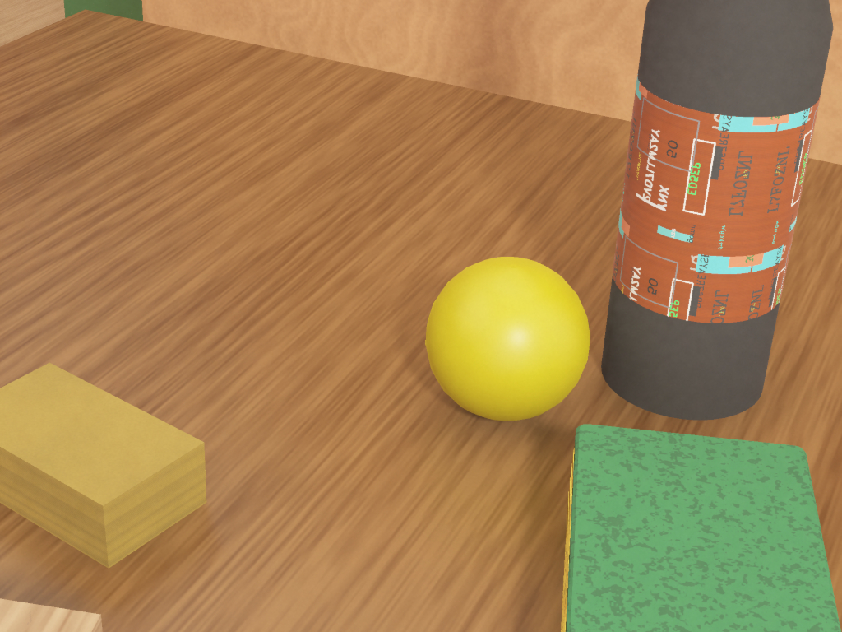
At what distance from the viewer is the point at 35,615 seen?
337mm

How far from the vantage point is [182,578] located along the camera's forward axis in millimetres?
416

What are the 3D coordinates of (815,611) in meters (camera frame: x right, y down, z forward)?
(0.104, 0.078, 0.371)

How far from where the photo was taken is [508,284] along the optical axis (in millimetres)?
466

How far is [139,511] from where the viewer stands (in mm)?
421

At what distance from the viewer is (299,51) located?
901 mm

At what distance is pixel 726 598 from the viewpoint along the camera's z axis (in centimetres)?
37.3

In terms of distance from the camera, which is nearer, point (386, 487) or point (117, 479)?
point (117, 479)

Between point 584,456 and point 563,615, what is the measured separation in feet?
0.18

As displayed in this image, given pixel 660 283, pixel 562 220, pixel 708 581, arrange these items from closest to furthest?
pixel 708 581 < pixel 660 283 < pixel 562 220

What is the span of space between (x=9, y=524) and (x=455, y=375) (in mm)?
150

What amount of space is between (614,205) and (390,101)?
159 mm

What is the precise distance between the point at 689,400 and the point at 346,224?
193 millimetres

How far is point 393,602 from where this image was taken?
0.41 metres

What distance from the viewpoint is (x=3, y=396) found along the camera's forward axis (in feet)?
1.49

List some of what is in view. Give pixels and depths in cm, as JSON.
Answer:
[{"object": "block", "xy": [94, 465], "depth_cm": 42.3}]

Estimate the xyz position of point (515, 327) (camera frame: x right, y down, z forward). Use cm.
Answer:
(3.1, 0.4, 46.0)

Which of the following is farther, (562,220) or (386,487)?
(562,220)
